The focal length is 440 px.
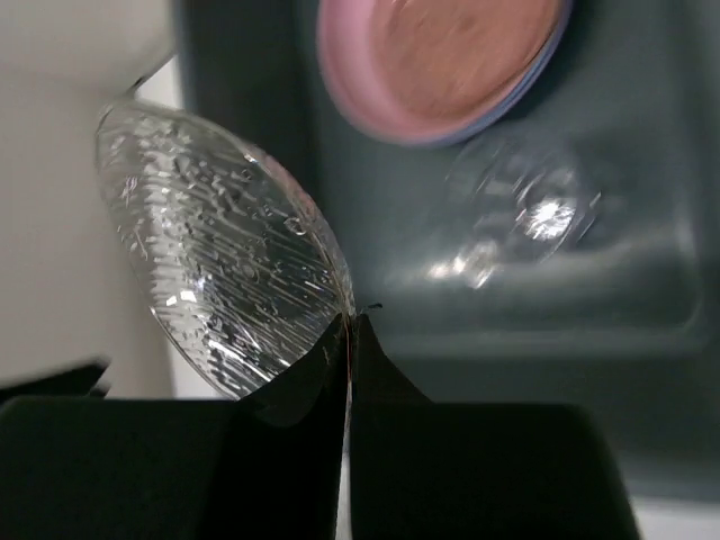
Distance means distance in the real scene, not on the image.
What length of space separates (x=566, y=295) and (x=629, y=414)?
0.091 meters

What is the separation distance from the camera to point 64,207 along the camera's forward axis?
0.688m

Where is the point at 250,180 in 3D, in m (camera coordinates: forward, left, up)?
(0.153, 0.042, 0.030)

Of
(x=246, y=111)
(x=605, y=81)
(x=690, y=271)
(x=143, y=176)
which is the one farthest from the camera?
(x=246, y=111)

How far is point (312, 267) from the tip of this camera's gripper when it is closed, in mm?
25

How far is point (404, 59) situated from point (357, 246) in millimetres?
181

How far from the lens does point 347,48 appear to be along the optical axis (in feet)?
1.269

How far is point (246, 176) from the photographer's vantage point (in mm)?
153

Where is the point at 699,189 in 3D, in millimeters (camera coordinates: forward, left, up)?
(272, -205, 48)

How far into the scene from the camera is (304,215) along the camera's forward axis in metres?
0.151

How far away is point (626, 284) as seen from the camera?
303mm

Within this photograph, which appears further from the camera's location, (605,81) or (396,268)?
(396,268)

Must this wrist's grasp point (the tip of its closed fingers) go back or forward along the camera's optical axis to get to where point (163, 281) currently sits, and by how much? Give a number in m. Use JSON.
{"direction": "forward", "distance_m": 0.028}

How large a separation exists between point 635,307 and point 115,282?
29.34 inches

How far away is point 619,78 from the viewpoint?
297mm

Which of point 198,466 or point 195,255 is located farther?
point 195,255

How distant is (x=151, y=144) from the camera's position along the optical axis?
0.159 metres

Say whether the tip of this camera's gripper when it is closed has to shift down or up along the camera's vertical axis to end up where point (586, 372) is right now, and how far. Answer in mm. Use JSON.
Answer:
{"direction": "down", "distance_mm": 58}

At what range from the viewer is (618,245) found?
30.5 cm

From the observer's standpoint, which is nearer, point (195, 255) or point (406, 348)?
point (195, 255)

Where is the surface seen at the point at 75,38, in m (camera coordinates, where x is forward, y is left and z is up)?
(0.636, 0.429, 0.332)

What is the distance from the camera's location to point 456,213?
38.2 centimetres

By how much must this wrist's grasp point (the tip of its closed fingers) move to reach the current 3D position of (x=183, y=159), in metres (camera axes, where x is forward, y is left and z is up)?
(0.008, 0.061, 0.057)

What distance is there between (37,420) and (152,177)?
0.147 meters

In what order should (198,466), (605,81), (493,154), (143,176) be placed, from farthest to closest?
(493,154)
(605,81)
(143,176)
(198,466)

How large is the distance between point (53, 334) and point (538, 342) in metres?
0.686

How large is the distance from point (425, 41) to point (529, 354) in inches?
10.40
